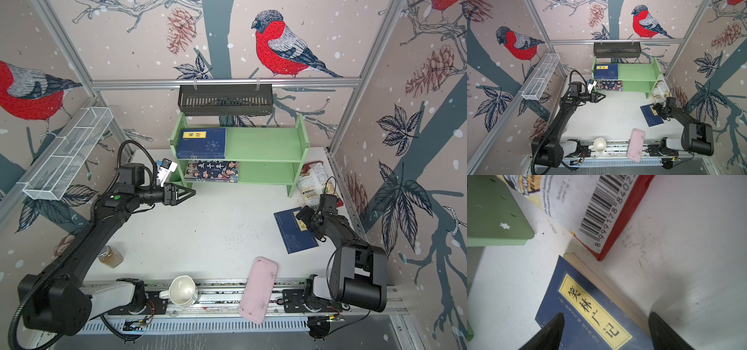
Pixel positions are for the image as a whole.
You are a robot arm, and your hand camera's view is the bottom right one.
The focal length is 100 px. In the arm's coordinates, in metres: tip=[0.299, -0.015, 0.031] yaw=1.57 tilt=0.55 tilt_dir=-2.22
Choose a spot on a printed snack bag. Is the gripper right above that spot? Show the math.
Printed snack bag: pixel (580, 197)
Spot straight below the gripper: (606, 315)
Error right in the image ≈ -0.016 m
Error up in the image ≈ 0.099 m
Image right, in the arm's axes = (cos(yaw), sin(yaw)) = (cos(1.57), sin(1.57)) = (0.001, 1.000)
Image up, in the arm's axes = (-sin(yaw), cos(yaw)) = (-1.000, 0.001)
Move = error right × image right + error up × image up = -0.016 × (0.001, 1.000) + 0.099 × (-1.000, 0.001) = (-0.099, -0.016) m
New position = tip + move = (0.299, -0.015) + (-0.099, -0.016) = (0.200, -0.031) m
Distance to move = √((-0.099)² + (-0.016)²) = 0.100 m
Lined up (within 0.02 m)? 0.100 ≥ 0.02, so no
